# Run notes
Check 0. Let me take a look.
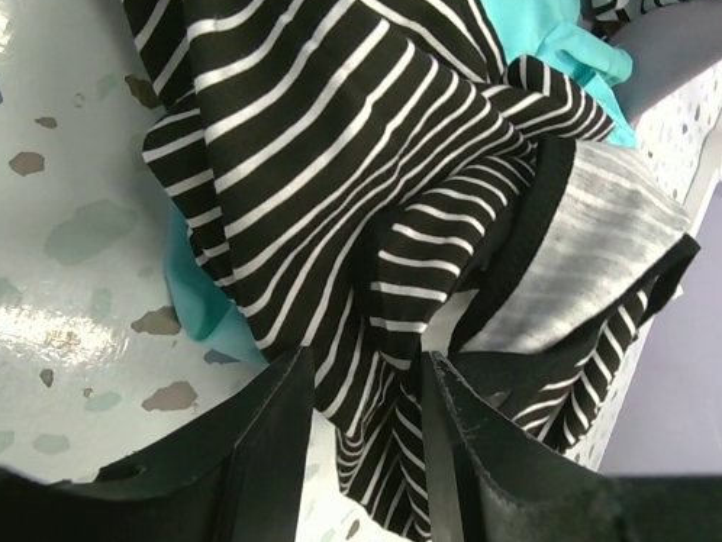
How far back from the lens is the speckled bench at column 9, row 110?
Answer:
Roughly 0.15 m.
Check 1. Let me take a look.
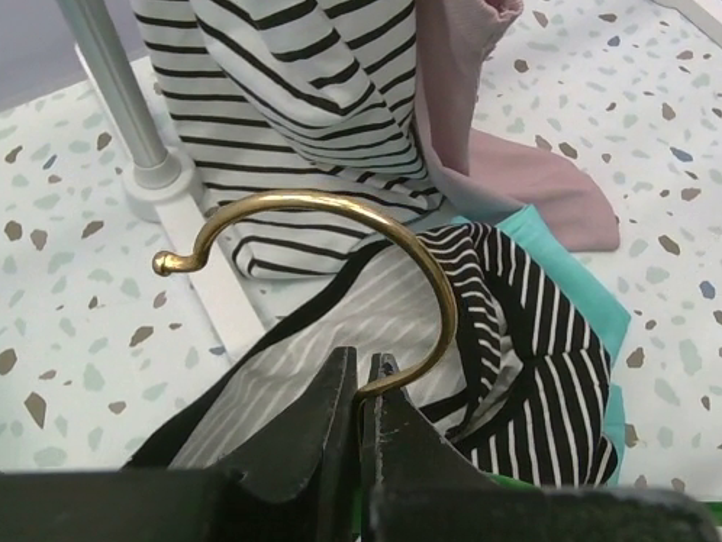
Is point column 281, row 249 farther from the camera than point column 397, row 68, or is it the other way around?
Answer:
Point column 281, row 249 sits farther back.
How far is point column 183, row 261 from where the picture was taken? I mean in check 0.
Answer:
I'd say 0.20 m.
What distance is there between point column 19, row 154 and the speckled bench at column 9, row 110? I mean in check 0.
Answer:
Around 0.01 m, point to point.
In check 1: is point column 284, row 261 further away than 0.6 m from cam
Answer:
No.
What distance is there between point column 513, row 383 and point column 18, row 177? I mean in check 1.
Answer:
Estimated: 0.43 m.
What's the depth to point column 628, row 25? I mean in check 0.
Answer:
0.33 m.
